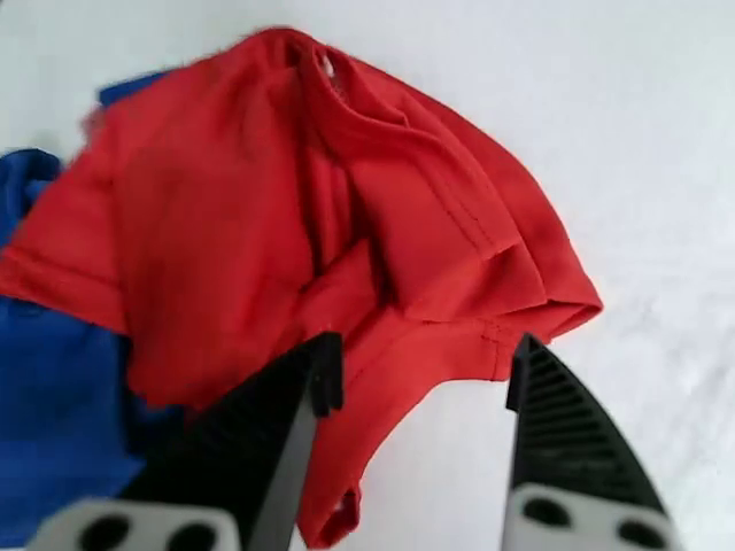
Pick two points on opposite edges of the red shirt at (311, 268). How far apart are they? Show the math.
Real size ≈ 16.9 cm
Opposite edges: (114, 106), (446, 379)
Apparent size = √((446 - 114)² + (379 - 106)²) = 430 px
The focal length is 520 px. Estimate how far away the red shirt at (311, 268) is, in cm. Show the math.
Distance = focal length · real size / apparent size = 520 · 16.9 / 430 = 20.4 cm
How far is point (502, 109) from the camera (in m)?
0.21
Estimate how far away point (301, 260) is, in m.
0.20
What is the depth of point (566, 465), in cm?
8.6
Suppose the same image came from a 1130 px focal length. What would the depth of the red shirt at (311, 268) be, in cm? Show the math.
Distance = focal length · real size / apparent size = 1130 · 16.9 / 430 = 44.4 cm
